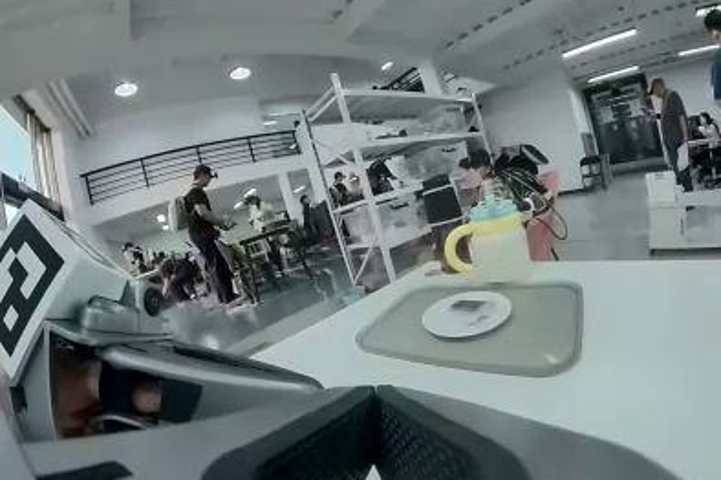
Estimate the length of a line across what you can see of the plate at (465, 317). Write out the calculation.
True size ≈ 15.1 cm
Edges: (421, 319), (510, 310)
Size in pixels = √((510 − 421)² + (319 − 310)²) = 89 px
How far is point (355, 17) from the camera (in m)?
2.219
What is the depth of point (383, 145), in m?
2.125
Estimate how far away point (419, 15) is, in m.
2.581
